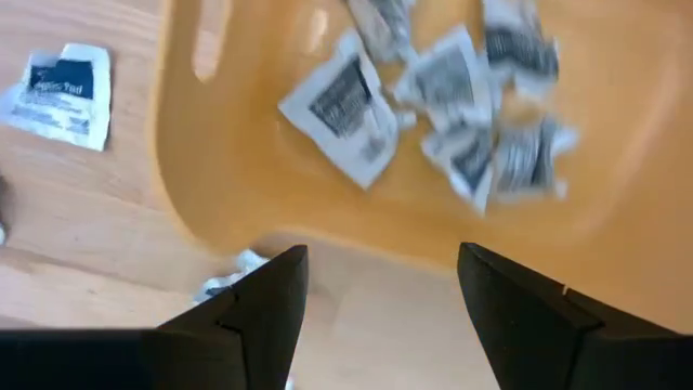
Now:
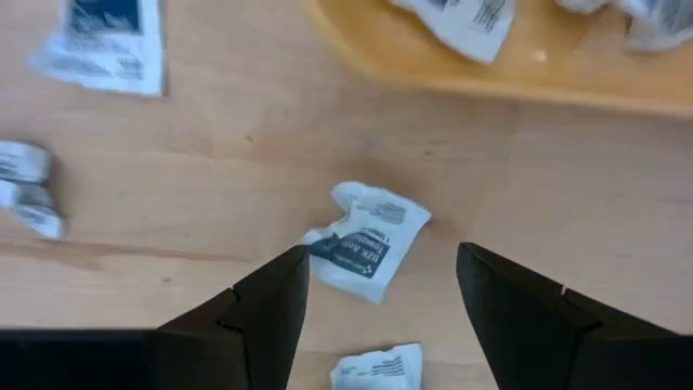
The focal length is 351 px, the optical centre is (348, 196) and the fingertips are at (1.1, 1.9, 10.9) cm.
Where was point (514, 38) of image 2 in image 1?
[393, 169]
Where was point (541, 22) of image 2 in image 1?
[418, 162]
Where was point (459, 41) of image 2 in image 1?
[346, 166]
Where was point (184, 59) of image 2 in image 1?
[126, 124]
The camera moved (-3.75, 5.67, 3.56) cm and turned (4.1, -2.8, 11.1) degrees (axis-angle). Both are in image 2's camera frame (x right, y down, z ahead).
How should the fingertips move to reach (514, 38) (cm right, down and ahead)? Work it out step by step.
In image 1: (393, 169)
Lens distortion: small
Corrected for the turn = (393, 169) rotated by (-4.1, 2.8, -11.1) degrees = (407, 184)
Parallax in y = 184 − 38 = 146 px
Pixels from centre = 184 − 196 = -12 px
Depth = (focal length × move down − pixels from centre × move ahead) ÷ parallax = (351 × 5.67 − (-12) × 3.56) ÷ 146 = (1990.17 − (-42.72)) ÷ 146 = 2032.89 ÷ 146 = 13.9 cm
Right of the camera = (x − centre x) × depth ÷ focal length = (514 − 348) × 13.9 ÷ 351 = 6.6 cm
Down from the camera = (y − centre y) × depth ÷ focal length = (38 − 196) × 13.9 ÷ 351 = -6.3 cm
Offset = (right, down, depth) − fingertips = (6.6, -6.3, 13.9) − (1.1, 1.9, 10.9) = (5.5, -8.2, 3.0) cm
Would closing now pinch that exact spot? no
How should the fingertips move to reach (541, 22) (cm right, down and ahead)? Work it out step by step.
In image 1: (418, 162)
Lens distortion: small
Corrected for the turn = (418, 162) rotated by (-4.1, 2.8, -11.1) degrees = (430, 172)
Parallax in y = 172 − 22 = 150 px
Pixels from centre = 172 − 196 = -24 px
Depth = (focal length × move down − pixels from centre × move ahead) ÷ parallax = (351 × 5.67 − (-24) × 3.56) ÷ 150 = (1990.17 − (-85.44)) ÷ 150 = 2075.61 ÷ 150 = 13.8 cm
Right of the camera = (x − centre x) × depth ÷ focal length = (541 − 348) × 13.8 ÷ 351 = 7.6 cm
Down from the camera = (y − centre y) × depth ÷ focal length = (22 − 196) × 13.8 ÷ 351 = -6.8 cm
Offset = (right, down, depth) − fingertips = (7.6, -6.8, 13.8) − (1.1, 1.9, 10.9) = (6.5, -8.7, 2.9) cm
Would closing now pinch that exact spot? no
